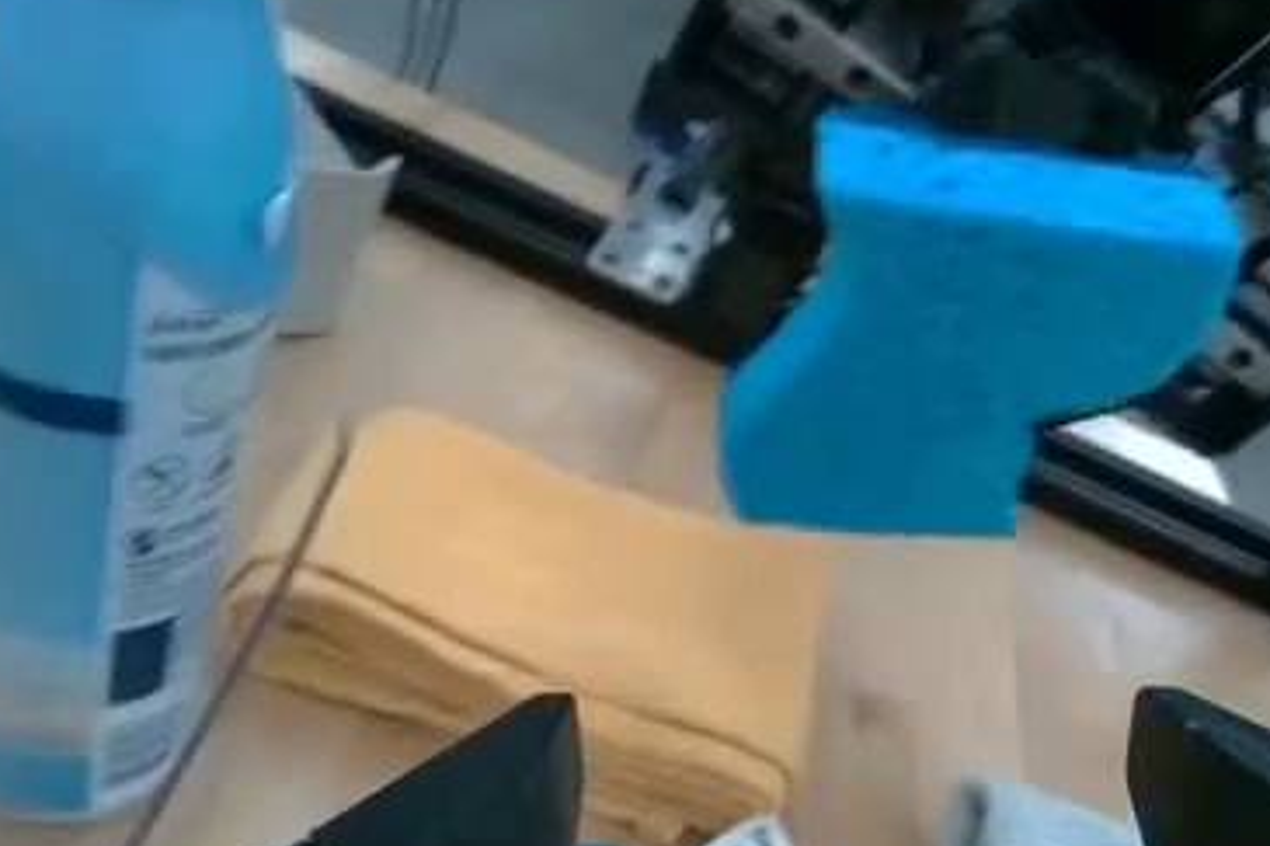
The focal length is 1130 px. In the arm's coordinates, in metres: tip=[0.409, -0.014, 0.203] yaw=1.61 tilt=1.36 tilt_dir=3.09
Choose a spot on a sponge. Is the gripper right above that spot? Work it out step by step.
Sponge: pixel (979, 308)
Where the gripper would land: below the picture
Offset right in the picture: about 0.024 m
Offset up in the picture: about 0.095 m
Picture right, in the arm's axes = (cos(yaw), sin(yaw)) = (cos(1.61), sin(1.61)) = (-0.039, 0.999)
Picture up, in the arm's axes = (-sin(yaw), cos(yaw)) = (-0.999, -0.039)
Move = offset right * picture right + offset up * picture up = 0.024 * (-0.039, 0.999) + 0.095 * (-0.999, -0.039) = (-0.096, 0.020) m
New position = tip + move = (0.409, -0.014) + (-0.096, 0.020) = (0.313, 0.006) m
Distance to move = sqrt((-0.096)^2 + 0.020^2) = 0.098 m
Lined up (within 0.02 m)? 0.098 >= 0.02, so no
